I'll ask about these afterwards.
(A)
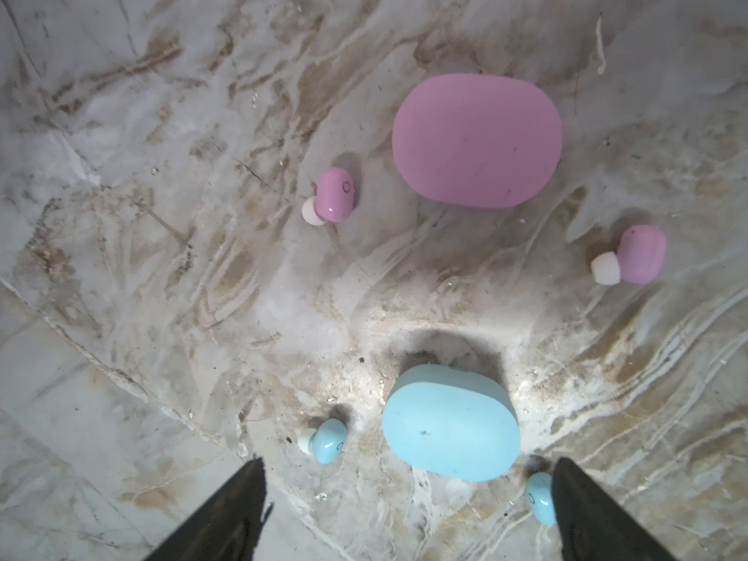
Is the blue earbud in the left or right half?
Right.
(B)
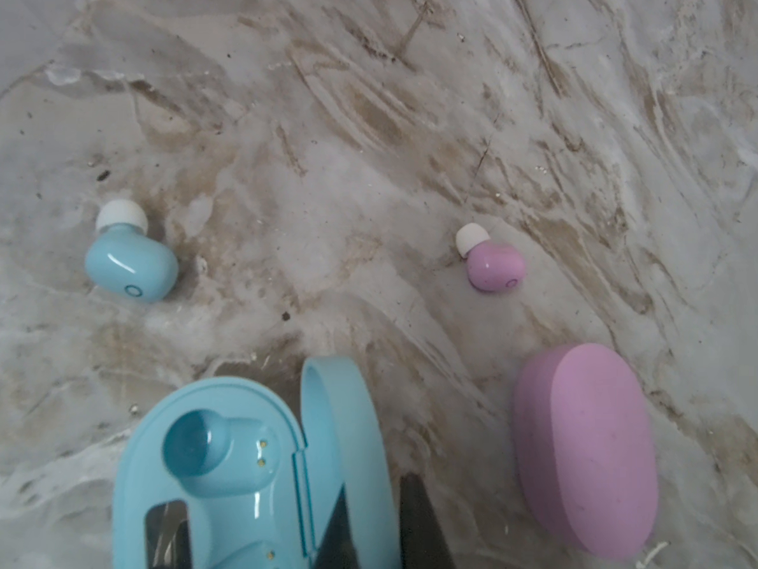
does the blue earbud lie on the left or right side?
Left.
